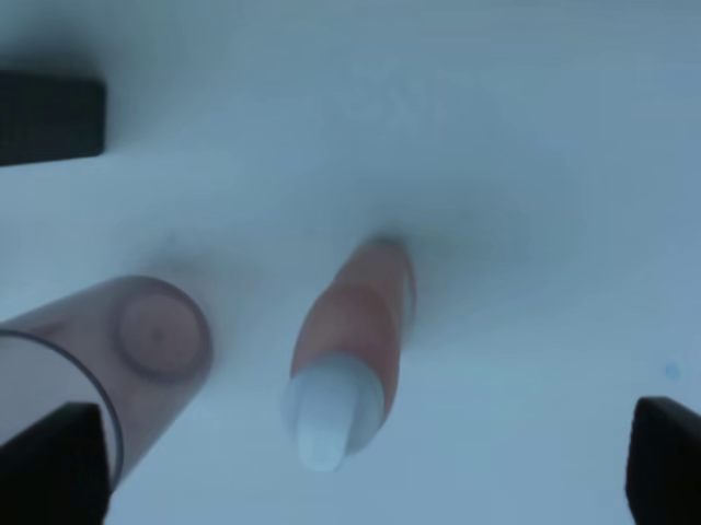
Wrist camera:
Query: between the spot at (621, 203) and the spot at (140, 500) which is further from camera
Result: the spot at (140, 500)
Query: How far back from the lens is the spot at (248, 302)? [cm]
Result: 28.7 cm
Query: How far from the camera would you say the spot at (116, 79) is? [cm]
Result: 27.5 cm
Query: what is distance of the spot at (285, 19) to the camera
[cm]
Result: 26.0 cm
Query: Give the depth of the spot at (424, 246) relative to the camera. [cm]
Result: 27.0 cm
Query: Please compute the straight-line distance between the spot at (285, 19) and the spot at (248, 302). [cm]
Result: 11.7 cm
